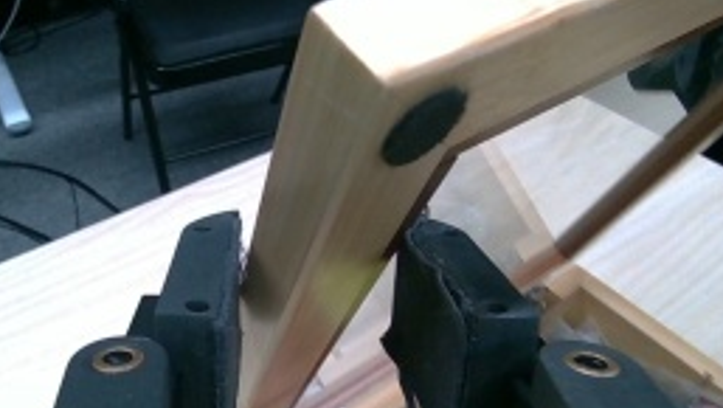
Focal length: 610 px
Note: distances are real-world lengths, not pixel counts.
- dist the spot at pixel (142, 57) to the spot at pixel (206, 88): 66.7 centimeters
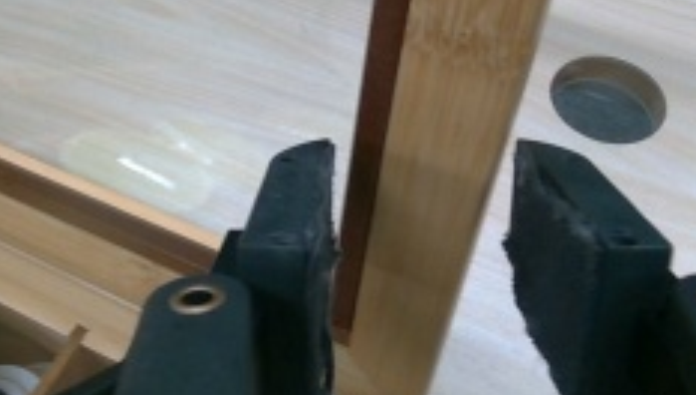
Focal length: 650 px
- dist the spot at pixel (563, 333) to the spot at pixel (589, 82): 23.9 centimeters
